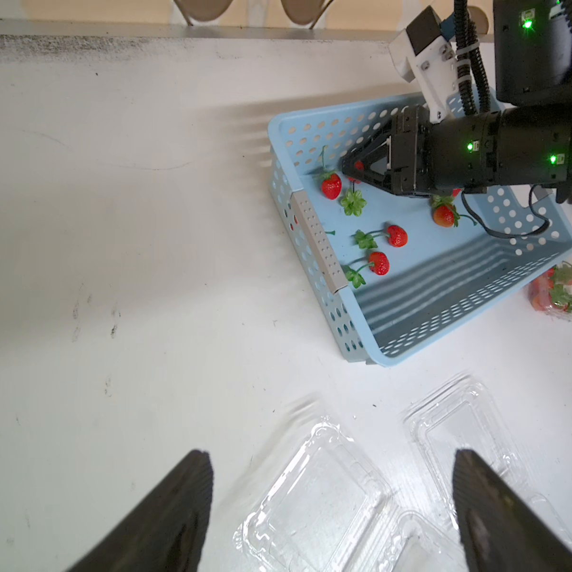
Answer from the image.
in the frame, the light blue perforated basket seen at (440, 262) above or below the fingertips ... above
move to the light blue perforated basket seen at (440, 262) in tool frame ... right 12.8cm, down 6.4cm, forward 29.1cm
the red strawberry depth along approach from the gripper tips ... 28.9cm
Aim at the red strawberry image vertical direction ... up
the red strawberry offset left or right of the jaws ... left 0.2cm
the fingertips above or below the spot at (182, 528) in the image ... above
